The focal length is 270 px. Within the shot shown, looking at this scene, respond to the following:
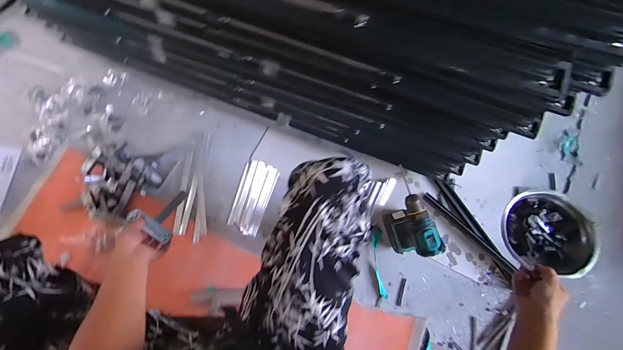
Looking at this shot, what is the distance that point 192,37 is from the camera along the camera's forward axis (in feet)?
2.310

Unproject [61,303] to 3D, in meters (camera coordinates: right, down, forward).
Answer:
(-0.387, 0.199, 0.422)

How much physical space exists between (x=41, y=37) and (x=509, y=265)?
1865 mm

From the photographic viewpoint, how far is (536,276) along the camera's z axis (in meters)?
0.541

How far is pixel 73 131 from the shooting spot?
3.140ft

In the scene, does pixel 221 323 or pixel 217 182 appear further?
pixel 217 182

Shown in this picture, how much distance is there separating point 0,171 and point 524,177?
1.737 metres

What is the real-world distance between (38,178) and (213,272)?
69.1cm

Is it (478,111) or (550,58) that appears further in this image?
(478,111)

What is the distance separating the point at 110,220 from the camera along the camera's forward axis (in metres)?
0.861

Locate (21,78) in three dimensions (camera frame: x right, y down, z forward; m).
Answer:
(-1.071, -0.356, 1.007)

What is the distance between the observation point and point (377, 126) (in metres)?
0.732

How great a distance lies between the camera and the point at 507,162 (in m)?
0.928

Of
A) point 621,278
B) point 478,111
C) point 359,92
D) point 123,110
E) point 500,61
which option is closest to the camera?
point 500,61

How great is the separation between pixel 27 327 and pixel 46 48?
118.1 centimetres

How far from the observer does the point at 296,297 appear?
1.282 feet

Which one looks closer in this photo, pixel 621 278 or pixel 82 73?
pixel 621 278

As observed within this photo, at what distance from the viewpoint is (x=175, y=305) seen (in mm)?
829

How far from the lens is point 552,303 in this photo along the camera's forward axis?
48.3cm

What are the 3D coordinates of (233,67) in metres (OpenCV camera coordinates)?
(-0.216, -0.295, 0.751)

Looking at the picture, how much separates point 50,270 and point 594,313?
53.58 inches

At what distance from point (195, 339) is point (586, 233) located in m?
0.786

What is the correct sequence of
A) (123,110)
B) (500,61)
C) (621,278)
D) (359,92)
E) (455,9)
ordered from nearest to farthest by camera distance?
1. (455,9)
2. (500,61)
3. (359,92)
4. (621,278)
5. (123,110)
